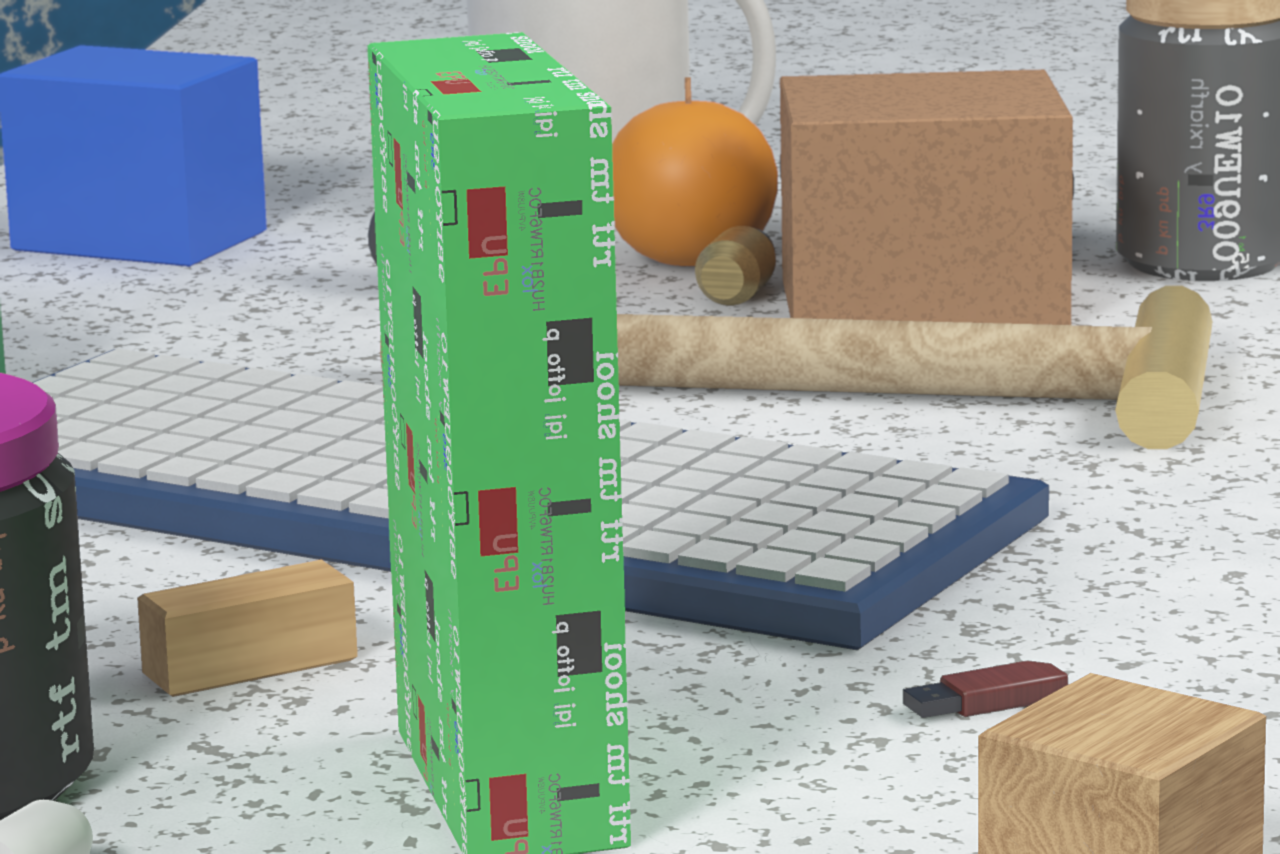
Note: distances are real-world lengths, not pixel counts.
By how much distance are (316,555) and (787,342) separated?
0.724 ft

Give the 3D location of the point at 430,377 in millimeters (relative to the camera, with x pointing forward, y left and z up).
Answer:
(920, 50, 12)

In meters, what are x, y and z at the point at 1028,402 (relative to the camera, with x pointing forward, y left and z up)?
(1.300, -0.132, 0.008)

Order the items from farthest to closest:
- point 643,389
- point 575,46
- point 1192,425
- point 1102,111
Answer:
1. point 1102,111
2. point 575,46
3. point 643,389
4. point 1192,425

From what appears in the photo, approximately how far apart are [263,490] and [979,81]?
0.379 metres

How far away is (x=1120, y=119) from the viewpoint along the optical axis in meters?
1.453

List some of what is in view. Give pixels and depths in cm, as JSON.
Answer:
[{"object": "keyboard", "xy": [682, 496], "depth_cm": 115.5}]

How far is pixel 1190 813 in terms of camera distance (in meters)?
0.866

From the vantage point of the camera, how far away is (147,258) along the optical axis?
1.513 meters

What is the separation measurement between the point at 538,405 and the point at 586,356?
0.016 metres

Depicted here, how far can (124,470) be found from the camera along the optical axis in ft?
3.930

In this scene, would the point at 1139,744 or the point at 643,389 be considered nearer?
the point at 1139,744

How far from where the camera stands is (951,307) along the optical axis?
1383mm

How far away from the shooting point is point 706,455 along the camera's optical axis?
1202mm

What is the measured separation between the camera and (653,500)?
115.2 cm

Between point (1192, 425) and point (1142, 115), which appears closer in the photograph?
point (1192, 425)

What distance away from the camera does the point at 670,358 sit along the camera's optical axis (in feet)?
4.304

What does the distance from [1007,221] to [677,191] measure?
0.143 metres
